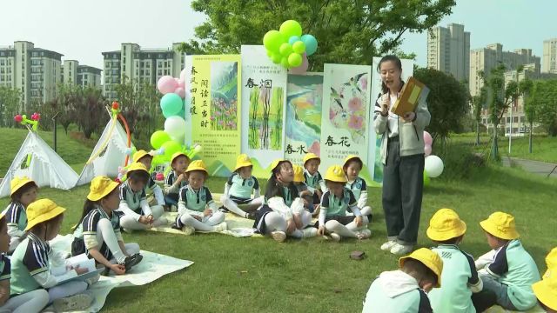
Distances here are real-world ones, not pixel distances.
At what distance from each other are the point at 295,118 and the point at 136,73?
5693cm

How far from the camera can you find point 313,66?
14570mm

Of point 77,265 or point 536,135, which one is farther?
point 536,135

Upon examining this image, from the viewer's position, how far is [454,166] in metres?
11.4

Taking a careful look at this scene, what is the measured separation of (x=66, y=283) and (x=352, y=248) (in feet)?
9.61

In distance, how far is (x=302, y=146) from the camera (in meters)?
10.1

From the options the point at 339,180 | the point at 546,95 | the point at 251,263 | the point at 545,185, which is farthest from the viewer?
the point at 546,95

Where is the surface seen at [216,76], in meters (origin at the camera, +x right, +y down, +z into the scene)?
(-1.29, -1.67, 10.26)

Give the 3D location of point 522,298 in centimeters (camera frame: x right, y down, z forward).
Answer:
(166, 97, 337)

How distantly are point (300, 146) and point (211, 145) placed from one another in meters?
1.86

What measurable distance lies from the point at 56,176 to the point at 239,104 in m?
3.80

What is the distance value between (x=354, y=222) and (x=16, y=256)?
3.63 m

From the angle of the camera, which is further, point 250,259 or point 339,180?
point 339,180

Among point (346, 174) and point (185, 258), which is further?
point (346, 174)

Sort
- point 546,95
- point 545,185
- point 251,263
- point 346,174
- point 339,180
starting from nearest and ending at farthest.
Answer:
1. point 251,263
2. point 339,180
3. point 346,174
4. point 545,185
5. point 546,95

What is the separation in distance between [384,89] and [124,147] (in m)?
6.81

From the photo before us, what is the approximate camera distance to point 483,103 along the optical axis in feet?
91.4

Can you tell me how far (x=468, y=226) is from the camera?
677cm

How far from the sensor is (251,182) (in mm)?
7453

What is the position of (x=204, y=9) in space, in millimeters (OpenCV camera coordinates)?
(-2544, -5043, 16938)

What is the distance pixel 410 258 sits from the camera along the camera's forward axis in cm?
249

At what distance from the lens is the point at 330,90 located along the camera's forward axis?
10.0m

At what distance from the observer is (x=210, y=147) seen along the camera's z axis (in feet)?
33.7
